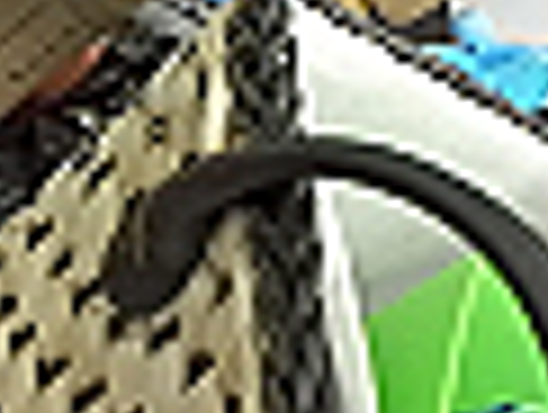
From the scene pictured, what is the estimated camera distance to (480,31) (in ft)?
2.777

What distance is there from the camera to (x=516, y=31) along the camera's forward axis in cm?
133.0

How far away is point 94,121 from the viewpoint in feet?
3.127

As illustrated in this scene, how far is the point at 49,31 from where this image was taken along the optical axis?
0.856 metres
